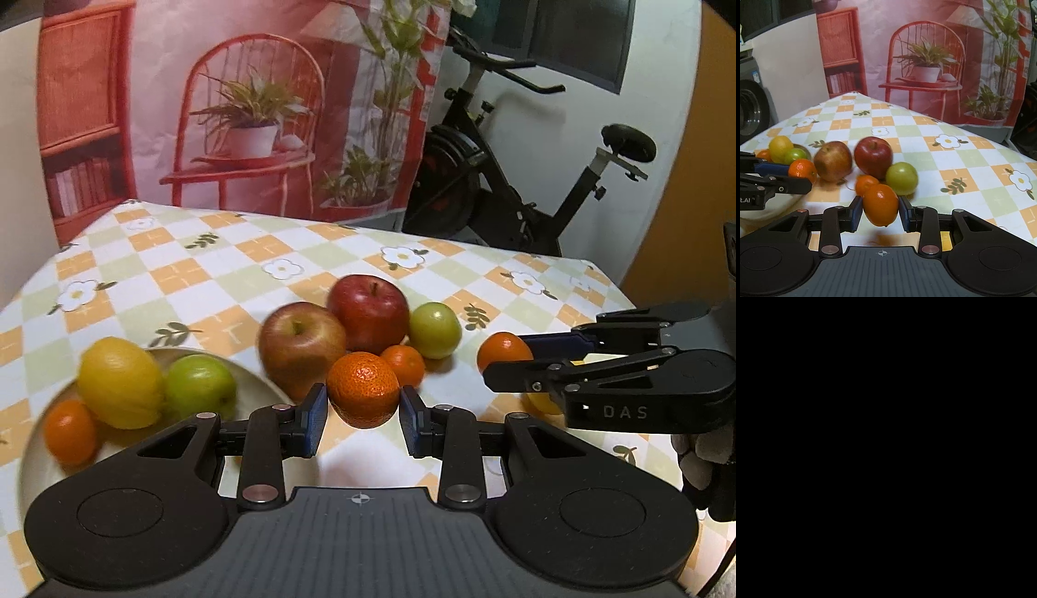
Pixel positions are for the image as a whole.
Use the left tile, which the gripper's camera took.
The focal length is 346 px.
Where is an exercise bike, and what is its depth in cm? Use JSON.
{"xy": [506, 193], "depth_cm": 101.2}
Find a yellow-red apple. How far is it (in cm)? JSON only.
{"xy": [302, 349], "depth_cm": 21.0}
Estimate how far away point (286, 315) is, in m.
0.225
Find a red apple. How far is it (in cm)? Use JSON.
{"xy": [368, 313], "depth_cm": 25.1}
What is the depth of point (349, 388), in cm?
14.7
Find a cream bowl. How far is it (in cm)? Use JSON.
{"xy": [262, 387], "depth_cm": 21.1}
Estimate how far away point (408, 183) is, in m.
1.309
